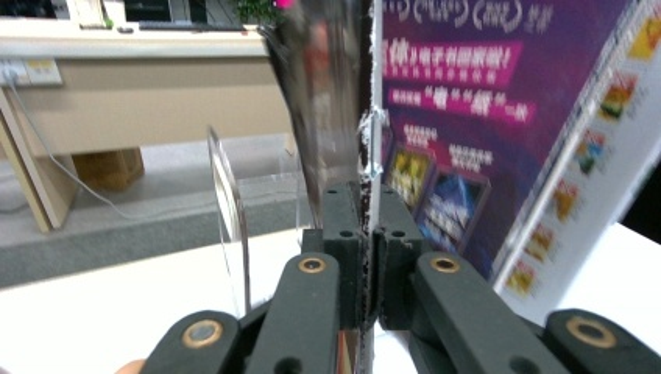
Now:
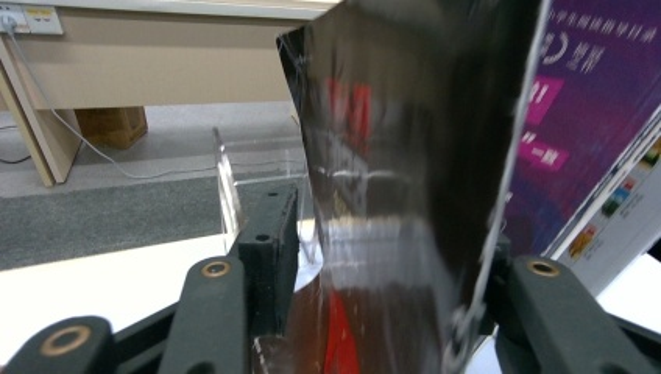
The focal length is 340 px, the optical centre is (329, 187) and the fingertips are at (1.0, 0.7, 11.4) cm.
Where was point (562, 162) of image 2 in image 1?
[531, 115]
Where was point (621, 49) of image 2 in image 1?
[564, 3]
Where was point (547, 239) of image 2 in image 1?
[529, 184]
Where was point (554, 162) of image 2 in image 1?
[525, 117]
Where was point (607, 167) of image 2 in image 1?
[570, 107]
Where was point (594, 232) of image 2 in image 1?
[576, 192]
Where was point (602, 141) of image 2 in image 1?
[563, 86]
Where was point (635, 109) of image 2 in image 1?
[586, 52]
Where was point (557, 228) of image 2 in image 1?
[535, 173]
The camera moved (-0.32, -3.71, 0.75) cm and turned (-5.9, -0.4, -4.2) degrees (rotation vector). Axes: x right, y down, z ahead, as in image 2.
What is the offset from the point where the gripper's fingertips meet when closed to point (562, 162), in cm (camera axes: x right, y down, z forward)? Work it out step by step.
In image 1: (531, 115)
Lens distortion: small
Corrected for the turn = (531, 115) rotated by (5.9, 0.4, 4.2) degrees = (546, 93)
Shift in y = 93 - 162 = -69 px
Pixels from centre = 93 - 187 = -94 px
Depth = (focal length * move down - pixels from centre * move ahead) / shift = (340 * (-3.71) - (-94) * 0.75) / (-69) = (-1261.4 - (-70.5)) / (-69) = -1190.9 / (-69) = 17.3 cm
Right of the camera = (x - centre x) * depth / focal length = (562 - 329) * 17.3 / 340 = 11.9 cm
Down from the camera = (y - centre y) * depth / focal length = (162 - 187) * 17.3 / 340 = -1.3 cm
Offset = (right, down, depth) - fingertips = (11.9, -1.3, 17.3) - (1.0, 0.7, 11.4) = (10.9, -2.0, 5.9) cm
Would closing now pinch that exact spot? no
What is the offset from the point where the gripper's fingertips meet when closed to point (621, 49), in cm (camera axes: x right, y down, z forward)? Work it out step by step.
In image 1: (564, 3)
Lens distortion: small
Corrected for the turn = (564, 3) rotated by (5.9, 0.4, 4.2) degrees = (597, -27)
Shift in y = -27 - 49 = -76 px
Pixels from centre = -27 - 187 = -214 px
Depth = (focal length * move down - pixels from centre * move ahead) / shift = (340 * (-3.71) - (-214) * 0.75) / (-76) = (-1261.4 - (-160.5)) / (-76) = -1100.9 / (-76) = 14.5 cm
Right of the camera ≈ 12.6 cm
Down from the camera ≈ -6.0 cm
Offset = (right, down, depth) - fingertips = (12.6, -6.0, 14.5) - (1.0, 0.7, 11.4) = (11.6, -6.7, 3.1) cm
Would closing now pinch that exact spot? no
